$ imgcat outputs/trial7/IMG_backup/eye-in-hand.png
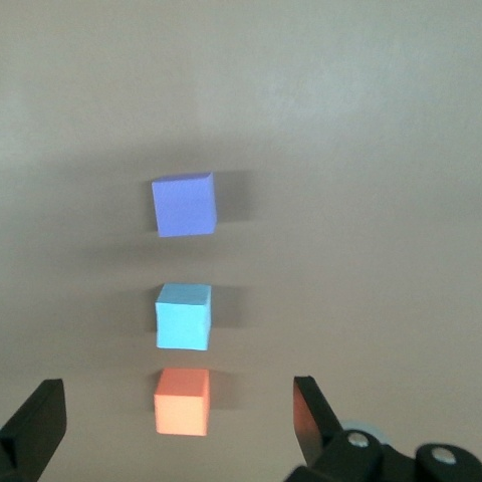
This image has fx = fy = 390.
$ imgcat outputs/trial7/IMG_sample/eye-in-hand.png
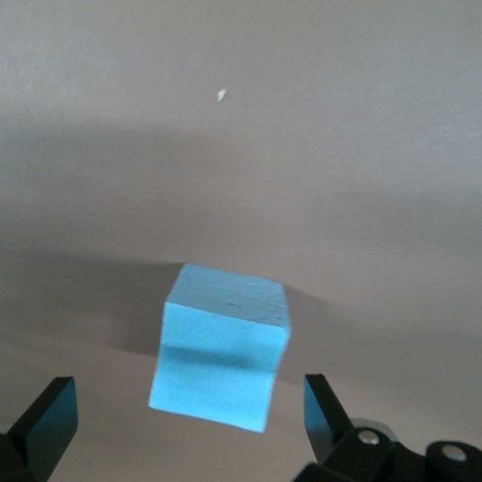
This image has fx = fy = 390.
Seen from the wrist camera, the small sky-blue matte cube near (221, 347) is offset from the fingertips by 0.013 m to the right.
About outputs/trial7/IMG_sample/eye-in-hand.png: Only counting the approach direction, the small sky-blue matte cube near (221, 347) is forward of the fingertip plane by 0.017 m.
